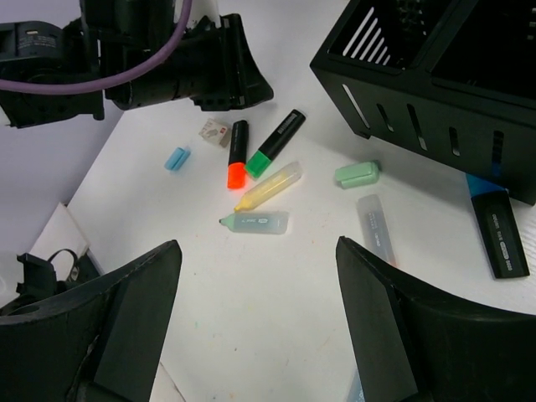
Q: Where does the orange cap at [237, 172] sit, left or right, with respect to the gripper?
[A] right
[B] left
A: [B]
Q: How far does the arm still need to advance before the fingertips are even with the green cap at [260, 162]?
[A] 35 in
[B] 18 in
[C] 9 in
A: [C]
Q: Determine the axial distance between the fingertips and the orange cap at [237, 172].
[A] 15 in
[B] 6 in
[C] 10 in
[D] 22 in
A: [C]
